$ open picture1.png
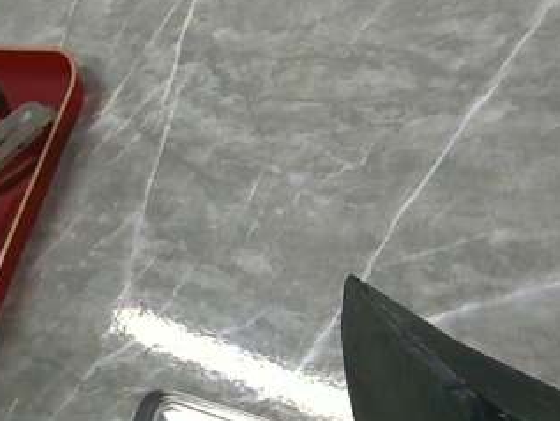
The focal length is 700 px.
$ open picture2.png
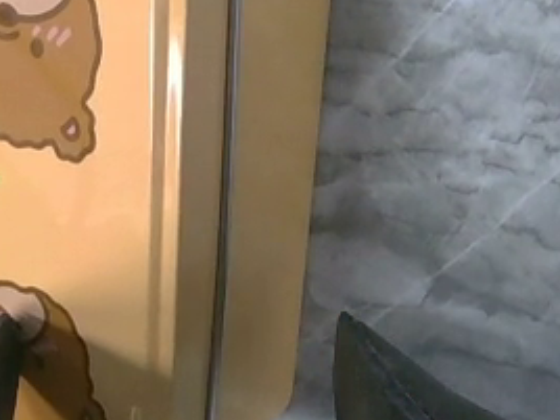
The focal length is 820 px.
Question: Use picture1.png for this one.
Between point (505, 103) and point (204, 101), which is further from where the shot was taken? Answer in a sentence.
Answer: Point (204, 101) is further away.

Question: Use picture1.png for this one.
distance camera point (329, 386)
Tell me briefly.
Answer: 0.311 metres.

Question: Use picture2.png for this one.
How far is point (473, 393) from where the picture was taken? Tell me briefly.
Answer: 0.165 metres or so.

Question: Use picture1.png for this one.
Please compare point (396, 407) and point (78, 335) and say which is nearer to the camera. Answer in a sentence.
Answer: The closer one is point (396, 407).

